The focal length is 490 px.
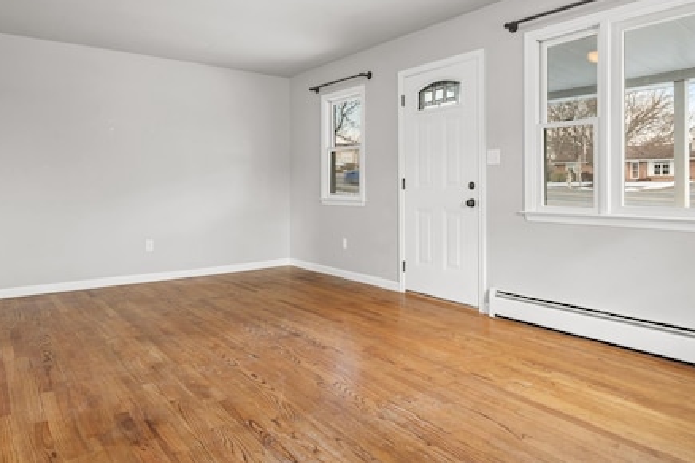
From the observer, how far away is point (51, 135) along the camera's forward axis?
5.17 metres

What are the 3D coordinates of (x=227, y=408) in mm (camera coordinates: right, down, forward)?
(-554, 825, 2479)

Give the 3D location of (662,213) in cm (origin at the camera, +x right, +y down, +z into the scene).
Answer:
(193, -11, 285)

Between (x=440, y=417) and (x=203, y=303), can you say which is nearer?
(x=440, y=417)

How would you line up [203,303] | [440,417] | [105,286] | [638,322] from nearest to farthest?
[440,417] < [638,322] < [203,303] < [105,286]

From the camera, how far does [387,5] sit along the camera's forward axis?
3.89 m

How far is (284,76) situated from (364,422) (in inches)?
209

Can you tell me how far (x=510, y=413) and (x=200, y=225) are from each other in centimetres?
463

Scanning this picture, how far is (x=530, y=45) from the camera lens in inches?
138

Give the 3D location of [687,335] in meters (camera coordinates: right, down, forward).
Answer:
(1.96, 0.60, 2.73)

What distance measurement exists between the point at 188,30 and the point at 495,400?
4.16 meters

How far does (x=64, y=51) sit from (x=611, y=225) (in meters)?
5.35

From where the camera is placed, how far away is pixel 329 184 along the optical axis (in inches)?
240

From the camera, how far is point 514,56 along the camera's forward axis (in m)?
3.63

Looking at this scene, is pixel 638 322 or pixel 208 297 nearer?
pixel 638 322

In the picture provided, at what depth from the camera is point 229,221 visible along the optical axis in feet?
20.7

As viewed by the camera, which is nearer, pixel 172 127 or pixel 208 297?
pixel 208 297

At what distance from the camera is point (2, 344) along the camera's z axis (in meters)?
3.62

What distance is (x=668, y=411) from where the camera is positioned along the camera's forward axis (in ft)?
7.27

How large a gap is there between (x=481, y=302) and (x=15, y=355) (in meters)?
3.24

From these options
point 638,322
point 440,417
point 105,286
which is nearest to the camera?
point 440,417

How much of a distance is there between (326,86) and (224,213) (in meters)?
2.00

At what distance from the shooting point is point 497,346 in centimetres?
320
